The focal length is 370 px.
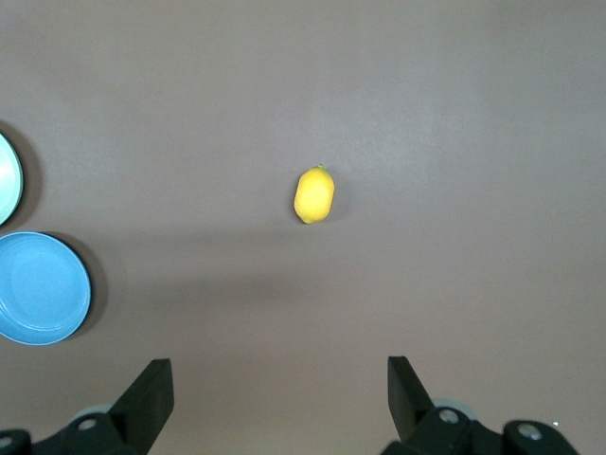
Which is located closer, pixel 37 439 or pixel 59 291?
pixel 59 291

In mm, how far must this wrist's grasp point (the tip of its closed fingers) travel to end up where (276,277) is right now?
469

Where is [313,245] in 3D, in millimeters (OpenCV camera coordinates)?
(14, 29, 622)

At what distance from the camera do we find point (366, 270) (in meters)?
0.625

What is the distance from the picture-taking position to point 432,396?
0.654 meters

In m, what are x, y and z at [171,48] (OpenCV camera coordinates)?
(-0.214, -0.288, 0.582)

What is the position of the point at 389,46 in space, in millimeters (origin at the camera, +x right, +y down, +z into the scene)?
(133, -286, 573)

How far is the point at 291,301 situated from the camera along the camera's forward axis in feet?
2.087

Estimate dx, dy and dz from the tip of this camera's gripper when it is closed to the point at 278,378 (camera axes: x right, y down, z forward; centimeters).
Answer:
(-3.7, 20.9, 49.3)

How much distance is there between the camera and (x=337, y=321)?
63.9cm

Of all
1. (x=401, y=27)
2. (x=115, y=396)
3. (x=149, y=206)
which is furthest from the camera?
(x=115, y=396)

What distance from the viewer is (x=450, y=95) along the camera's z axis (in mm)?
581

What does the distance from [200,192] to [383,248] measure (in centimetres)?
32.2

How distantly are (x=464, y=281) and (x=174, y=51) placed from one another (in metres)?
0.609

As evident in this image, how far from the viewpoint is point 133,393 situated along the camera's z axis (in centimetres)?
11.9

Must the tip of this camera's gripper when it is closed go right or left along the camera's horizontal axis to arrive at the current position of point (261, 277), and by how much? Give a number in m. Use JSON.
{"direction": "left", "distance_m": 0.064}

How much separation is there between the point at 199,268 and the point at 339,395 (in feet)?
1.110

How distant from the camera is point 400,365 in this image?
138 millimetres

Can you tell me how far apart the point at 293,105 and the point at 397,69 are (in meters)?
0.174

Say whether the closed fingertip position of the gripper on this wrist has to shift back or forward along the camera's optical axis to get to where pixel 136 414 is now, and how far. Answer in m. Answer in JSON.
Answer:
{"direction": "back", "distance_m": 0.047}

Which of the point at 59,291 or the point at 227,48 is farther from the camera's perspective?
the point at 59,291

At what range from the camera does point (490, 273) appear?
62.0cm

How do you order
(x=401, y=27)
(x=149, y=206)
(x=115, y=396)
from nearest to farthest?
(x=401, y=27)
(x=149, y=206)
(x=115, y=396)

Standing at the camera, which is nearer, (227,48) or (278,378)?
(227,48)

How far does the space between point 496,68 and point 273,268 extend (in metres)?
0.483

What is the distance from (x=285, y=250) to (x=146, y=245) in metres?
0.240

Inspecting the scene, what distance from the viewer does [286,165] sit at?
1.981 ft
